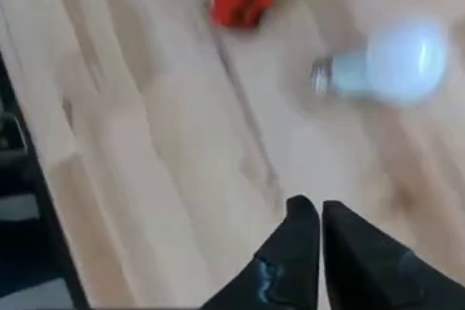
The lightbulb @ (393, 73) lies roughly 19.6 cm from the fingertips.
